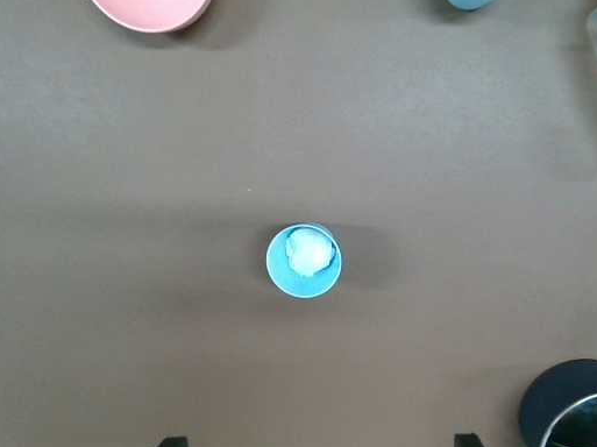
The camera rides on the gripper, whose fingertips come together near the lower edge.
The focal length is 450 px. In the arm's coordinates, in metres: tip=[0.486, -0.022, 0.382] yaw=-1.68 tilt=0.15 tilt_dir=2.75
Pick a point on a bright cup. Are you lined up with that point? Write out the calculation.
Bright cup: at (299, 286)
Going straight down, the gripper lands at: (353, 243)
Error right in the picture: about -0.062 m
Error up in the picture: about -0.043 m
Picture right, in the arm's axes = (cos(yaw), sin(yaw)) = (cos(-1.68), sin(-1.68)) = (-0.109, -0.994)
Picture up, in the arm's axes = (-sin(yaw), cos(yaw)) = (0.994, -0.109)
Move = error right * picture right + error up * picture up = -0.062 * (-0.109, -0.994) + (-0.043) * (0.994, -0.109) = (-0.036, 0.066) m
Target = tip + move = (0.486, -0.022) + (-0.036, 0.066) = (0.450, 0.044) m
Distance to move = sqrt((-0.036)^2 + 0.066^2) = 0.075 m
Lined up (within 0.02 m)? 0.075 >= 0.02, so no
